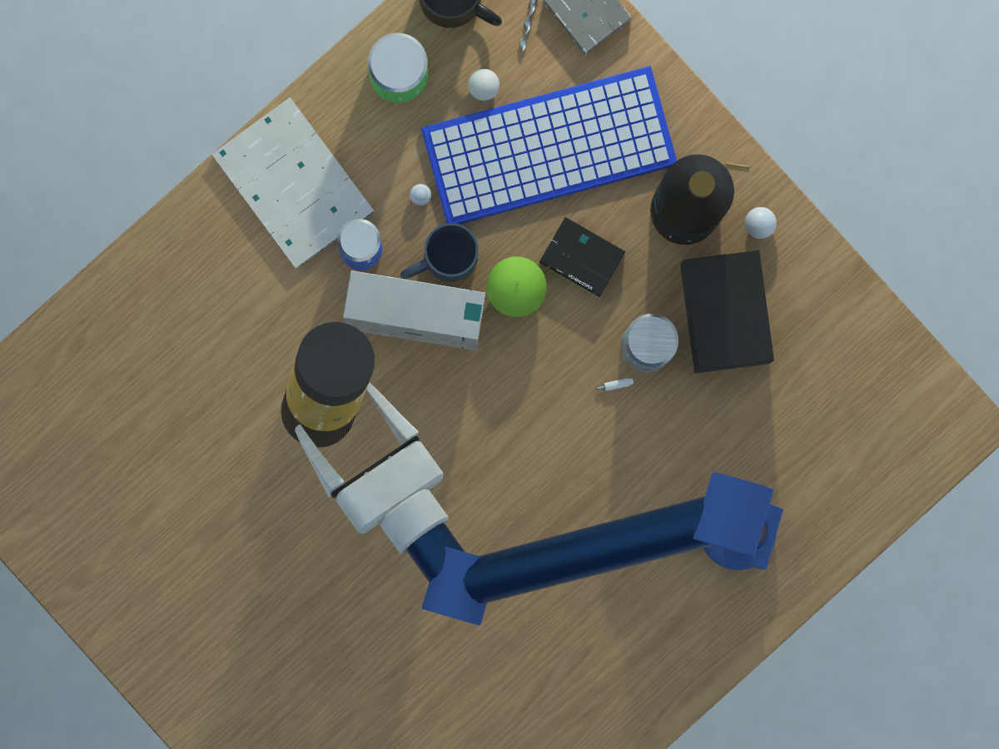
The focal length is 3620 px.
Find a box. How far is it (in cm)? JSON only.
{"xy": [414, 310], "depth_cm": 435.8}
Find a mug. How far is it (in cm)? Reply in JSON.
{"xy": [457, 12], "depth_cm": 458.5}
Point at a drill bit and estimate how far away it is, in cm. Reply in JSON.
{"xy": [527, 25], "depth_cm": 458.2}
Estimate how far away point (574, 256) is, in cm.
454.6
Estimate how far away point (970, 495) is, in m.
5.488
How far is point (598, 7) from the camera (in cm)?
456.6
